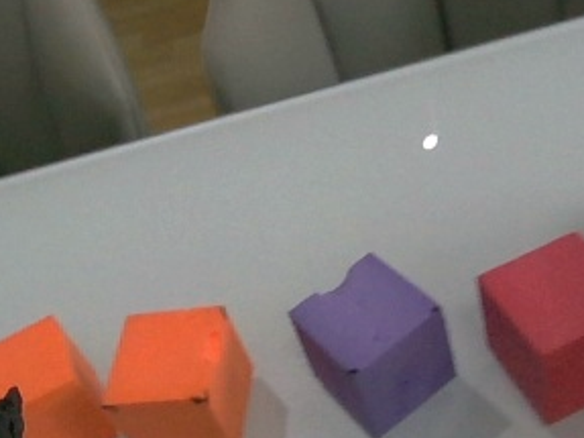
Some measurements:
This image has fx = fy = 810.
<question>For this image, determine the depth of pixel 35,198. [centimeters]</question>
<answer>69.7</answer>
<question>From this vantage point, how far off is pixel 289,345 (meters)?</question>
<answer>0.505</answer>
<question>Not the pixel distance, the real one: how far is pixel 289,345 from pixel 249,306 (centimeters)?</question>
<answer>4.6</answer>
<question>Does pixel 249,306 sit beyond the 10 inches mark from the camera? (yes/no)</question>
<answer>yes</answer>
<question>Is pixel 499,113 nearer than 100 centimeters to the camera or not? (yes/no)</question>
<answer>yes</answer>
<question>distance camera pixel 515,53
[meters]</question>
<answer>0.666</answer>
